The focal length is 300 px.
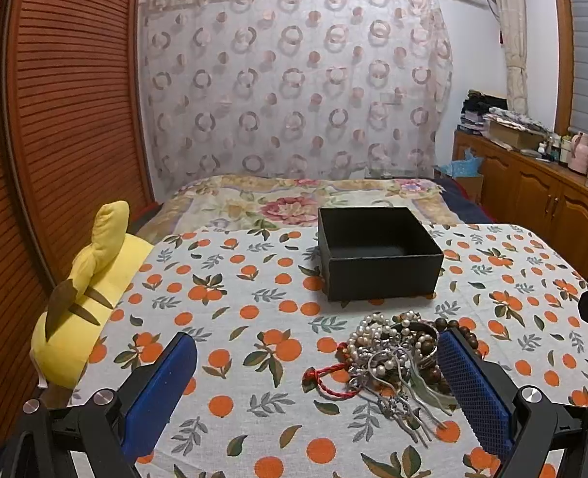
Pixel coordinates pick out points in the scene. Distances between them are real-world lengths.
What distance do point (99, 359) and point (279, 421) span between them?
0.649ft

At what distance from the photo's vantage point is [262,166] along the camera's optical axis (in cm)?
218.7

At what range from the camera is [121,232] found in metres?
0.556

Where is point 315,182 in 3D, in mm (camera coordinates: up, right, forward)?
(285, 105, 1495)

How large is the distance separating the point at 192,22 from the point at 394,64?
149.7 centimetres

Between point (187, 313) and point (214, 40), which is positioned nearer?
point (187, 313)

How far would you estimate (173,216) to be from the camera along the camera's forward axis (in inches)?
42.95

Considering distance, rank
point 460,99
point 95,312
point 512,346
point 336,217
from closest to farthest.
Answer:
point 512,346, point 336,217, point 95,312, point 460,99

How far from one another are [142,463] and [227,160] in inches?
85.28

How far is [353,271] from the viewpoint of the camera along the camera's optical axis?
0.984ft

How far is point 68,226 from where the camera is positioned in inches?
27.40

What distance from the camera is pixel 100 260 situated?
0.488 meters

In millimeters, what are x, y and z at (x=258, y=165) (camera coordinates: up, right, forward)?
(547, -267, 2183)

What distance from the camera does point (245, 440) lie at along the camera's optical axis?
0.185 metres

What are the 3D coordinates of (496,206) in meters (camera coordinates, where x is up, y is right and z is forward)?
(0.229, 1.311, 1.615)

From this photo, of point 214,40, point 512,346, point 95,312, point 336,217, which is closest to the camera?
point 512,346

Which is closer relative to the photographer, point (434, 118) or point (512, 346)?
point (512, 346)

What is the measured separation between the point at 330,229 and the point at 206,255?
0.180 metres

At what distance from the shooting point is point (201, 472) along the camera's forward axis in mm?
159

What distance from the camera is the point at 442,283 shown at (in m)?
0.338

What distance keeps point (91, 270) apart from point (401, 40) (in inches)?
89.30

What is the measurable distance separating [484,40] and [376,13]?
36.43 inches

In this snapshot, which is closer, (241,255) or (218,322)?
(218,322)
